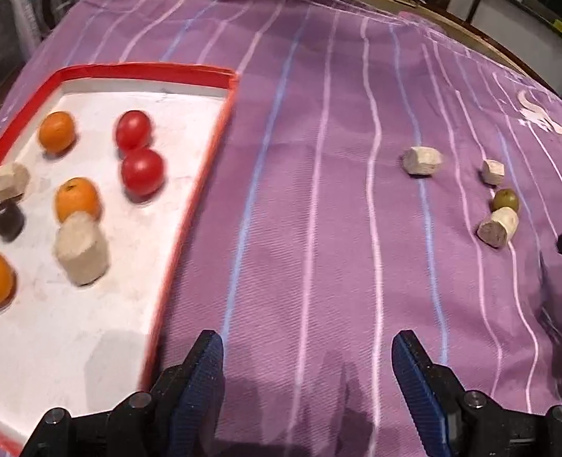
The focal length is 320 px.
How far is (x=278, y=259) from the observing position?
0.190 metres

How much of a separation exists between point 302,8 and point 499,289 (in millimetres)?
448

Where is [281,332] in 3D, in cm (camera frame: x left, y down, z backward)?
(0.0, 5.7, -16.7)

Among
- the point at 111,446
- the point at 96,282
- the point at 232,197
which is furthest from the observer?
the point at 232,197

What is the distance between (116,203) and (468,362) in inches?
10.03

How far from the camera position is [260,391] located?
0.490ft

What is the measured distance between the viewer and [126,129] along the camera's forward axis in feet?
0.658

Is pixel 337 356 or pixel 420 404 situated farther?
pixel 337 356

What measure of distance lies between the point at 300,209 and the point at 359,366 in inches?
4.16

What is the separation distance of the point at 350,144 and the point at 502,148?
0.198 meters

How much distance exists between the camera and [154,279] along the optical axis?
17.5cm

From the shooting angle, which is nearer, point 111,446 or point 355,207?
point 111,446

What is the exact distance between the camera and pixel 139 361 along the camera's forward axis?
0.490 ft

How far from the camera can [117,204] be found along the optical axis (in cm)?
19.8

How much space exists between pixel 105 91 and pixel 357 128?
0.242m

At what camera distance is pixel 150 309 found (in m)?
0.165

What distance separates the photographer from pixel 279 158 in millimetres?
228

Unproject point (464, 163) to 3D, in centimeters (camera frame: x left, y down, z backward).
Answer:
(-17.2, -6.5, -26.1)

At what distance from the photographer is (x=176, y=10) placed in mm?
322

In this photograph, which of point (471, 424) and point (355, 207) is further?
point (355, 207)

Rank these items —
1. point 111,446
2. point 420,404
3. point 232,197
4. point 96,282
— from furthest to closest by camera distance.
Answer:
1. point 232,197
2. point 96,282
3. point 420,404
4. point 111,446

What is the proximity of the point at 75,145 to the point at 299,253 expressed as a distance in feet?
0.679

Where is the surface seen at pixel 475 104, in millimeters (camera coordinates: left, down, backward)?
(-246, -166, -332)
